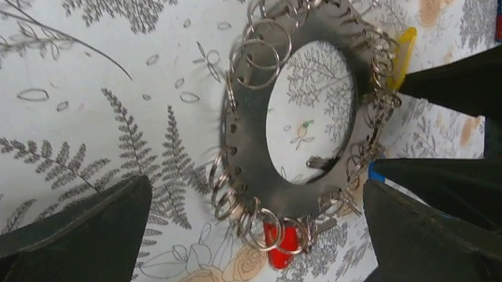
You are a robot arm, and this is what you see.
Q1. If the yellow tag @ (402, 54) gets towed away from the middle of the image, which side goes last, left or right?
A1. Left.

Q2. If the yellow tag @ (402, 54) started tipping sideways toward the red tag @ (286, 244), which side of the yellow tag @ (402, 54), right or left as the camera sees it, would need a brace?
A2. Left.

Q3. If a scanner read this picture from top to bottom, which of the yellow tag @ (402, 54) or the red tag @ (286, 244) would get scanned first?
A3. The yellow tag.

